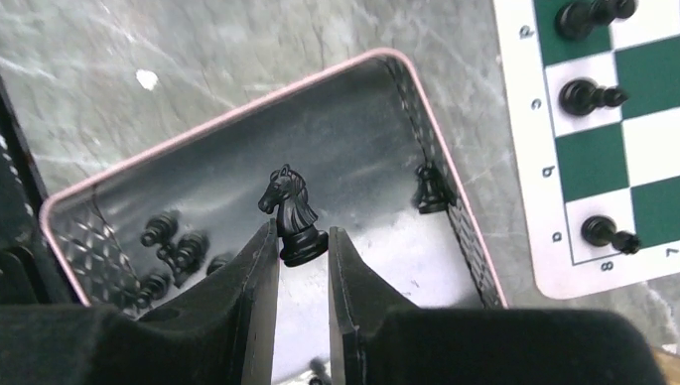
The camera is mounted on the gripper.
How far from the point at (512, 235) is the point at (141, 117)? Give it in cm. A rough figure will do.
Answer: 21 cm
How far off is the point at (205, 261) from whoever took this picture? Give it in cm. A rough figure will do.
Answer: 23 cm
Depth of the point at (460, 140) from the viewer? Give it in cm. A rough figure will do.
Answer: 23 cm
distance from camera to the point at (141, 117)? Give it in cm. A rough figure will do.
Answer: 22 cm
Where along the depth axis is the point at (79, 87), counting from the camera? Give it in cm. A rough figure will do.
Answer: 21 cm
